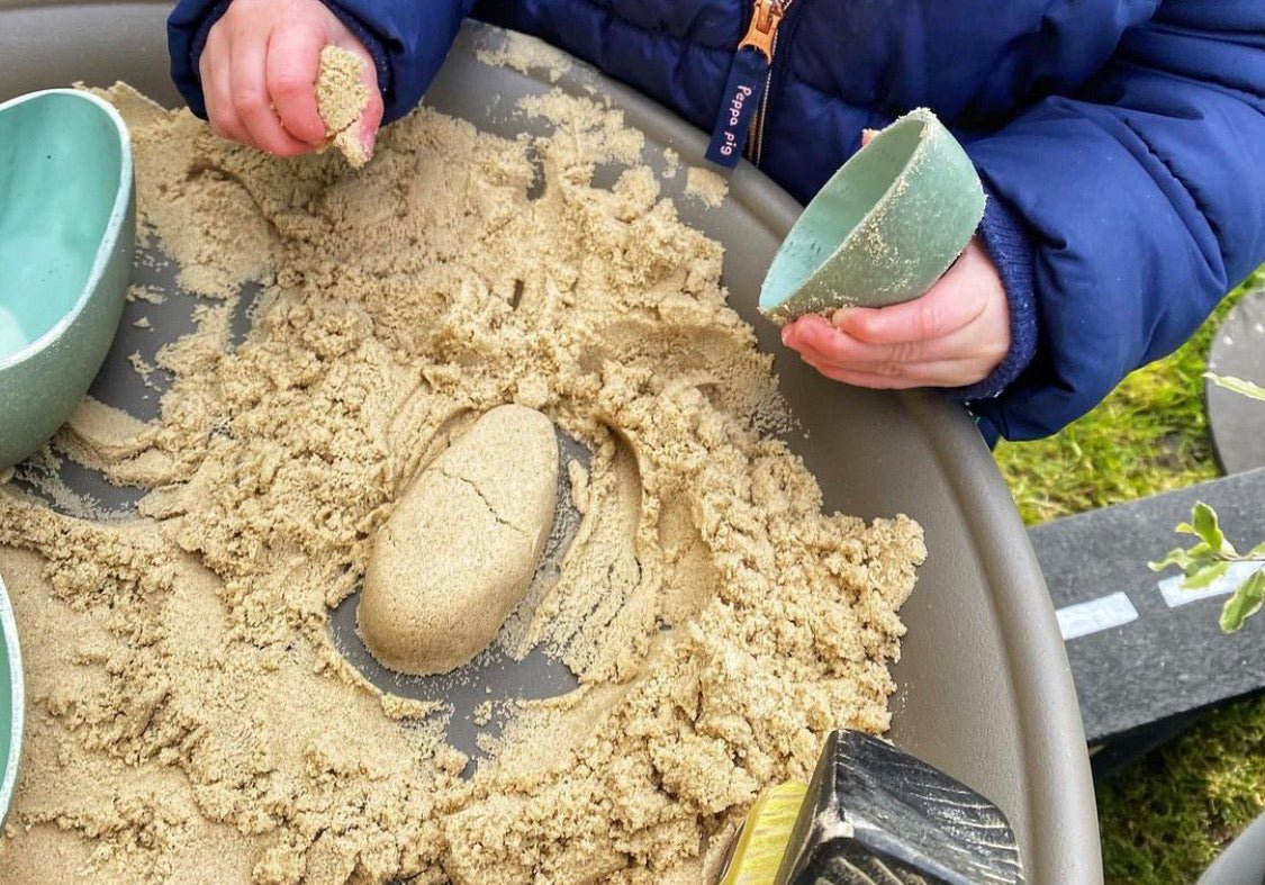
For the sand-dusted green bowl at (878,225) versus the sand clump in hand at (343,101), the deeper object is the sand clump in hand.
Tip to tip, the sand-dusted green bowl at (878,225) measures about 93 mm.
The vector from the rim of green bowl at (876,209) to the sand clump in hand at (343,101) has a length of 230 mm.
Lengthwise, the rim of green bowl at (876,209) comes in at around 95 mm.
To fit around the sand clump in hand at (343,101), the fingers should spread 21 mm.
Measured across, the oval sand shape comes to 62 mm.
